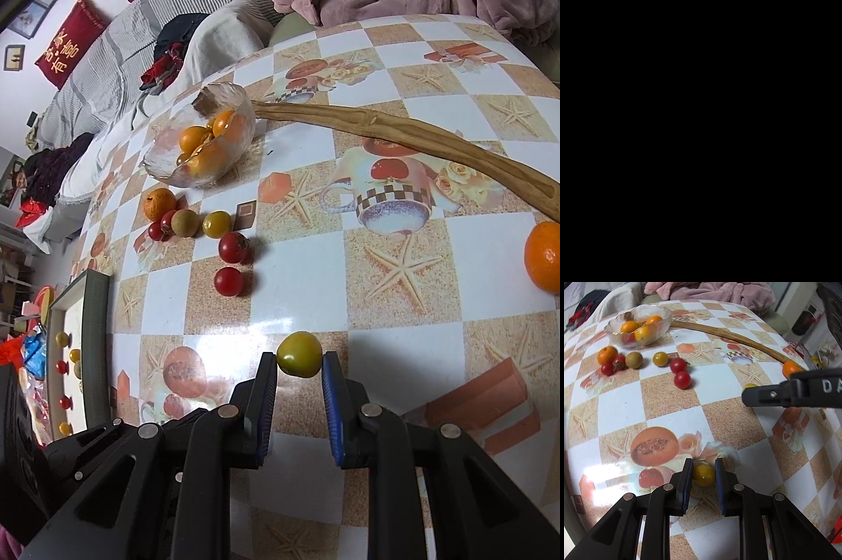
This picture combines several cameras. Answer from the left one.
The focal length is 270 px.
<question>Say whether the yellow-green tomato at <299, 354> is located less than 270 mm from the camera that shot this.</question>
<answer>Yes.</answer>
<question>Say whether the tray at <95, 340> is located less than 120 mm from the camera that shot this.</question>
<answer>No.</answer>
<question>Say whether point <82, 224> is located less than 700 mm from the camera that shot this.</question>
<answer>No.</answer>
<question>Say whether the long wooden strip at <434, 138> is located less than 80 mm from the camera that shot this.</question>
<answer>No.</answer>
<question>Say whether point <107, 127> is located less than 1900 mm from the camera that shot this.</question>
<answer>Yes.</answer>
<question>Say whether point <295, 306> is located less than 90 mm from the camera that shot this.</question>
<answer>No.</answer>
